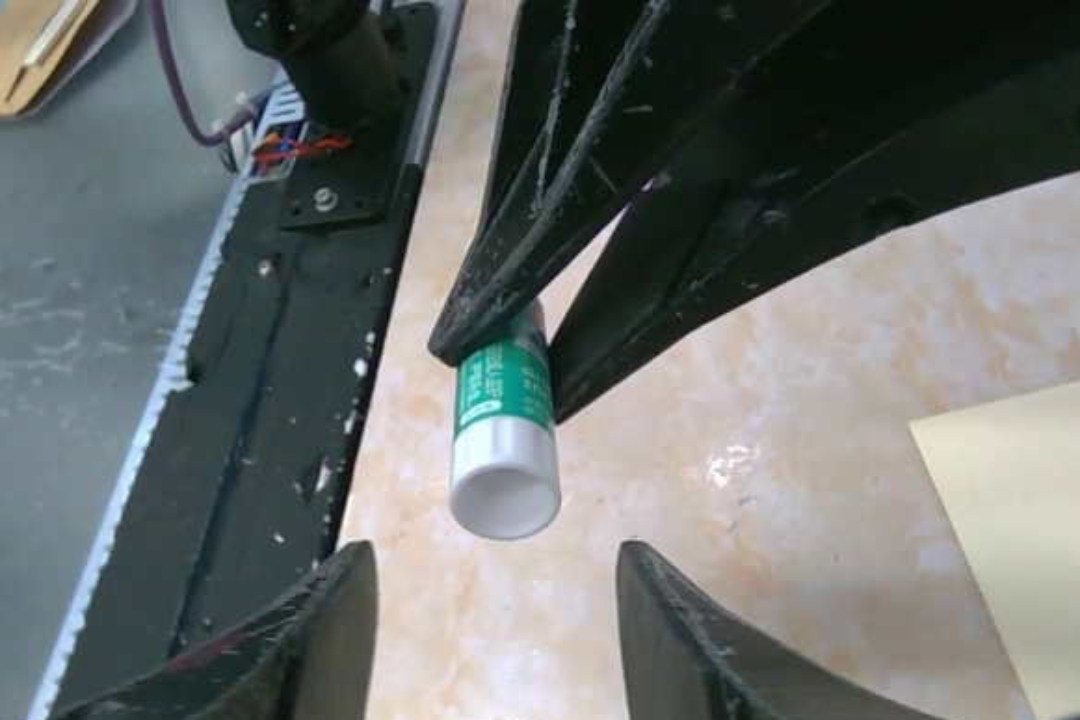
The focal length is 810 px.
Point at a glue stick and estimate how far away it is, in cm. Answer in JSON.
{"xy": [504, 493], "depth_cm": 13.7}
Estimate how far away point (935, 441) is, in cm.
30.9
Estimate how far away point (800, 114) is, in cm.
13.9
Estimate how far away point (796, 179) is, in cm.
13.2
